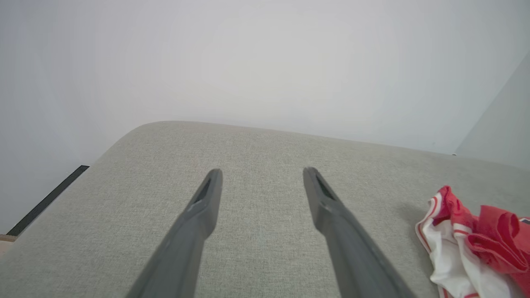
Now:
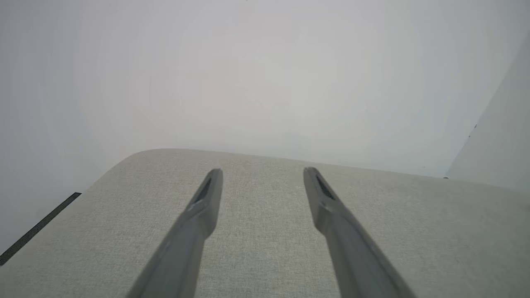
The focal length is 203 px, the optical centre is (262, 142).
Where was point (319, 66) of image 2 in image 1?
[334, 34]
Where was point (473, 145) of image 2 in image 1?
[485, 123]
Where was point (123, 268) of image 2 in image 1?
[139, 240]
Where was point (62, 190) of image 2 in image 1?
[69, 163]
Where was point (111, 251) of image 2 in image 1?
[126, 223]
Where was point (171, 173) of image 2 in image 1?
[180, 146]
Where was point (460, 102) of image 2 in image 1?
[478, 77]
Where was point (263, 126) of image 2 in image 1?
[271, 98]
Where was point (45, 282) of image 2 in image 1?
[62, 254]
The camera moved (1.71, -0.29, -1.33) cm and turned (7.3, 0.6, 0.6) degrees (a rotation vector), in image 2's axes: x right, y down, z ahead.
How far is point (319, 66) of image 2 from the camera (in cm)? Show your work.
Same point in image 1: (334, 34)
Lens distortion: small
Without the rotation = (334, 34) rotated by (-7.3, -0.6, -0.6) degrees = (327, 65)
Shift in x = 327 - 319 = 8 px, too small to triangulate
Depth by eye ~ 55.8 cm
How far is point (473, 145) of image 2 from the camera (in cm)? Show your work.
Same point in image 1: (485, 123)
Lens distortion: too large to triangulate
Depth by eye ~ 66.2 cm
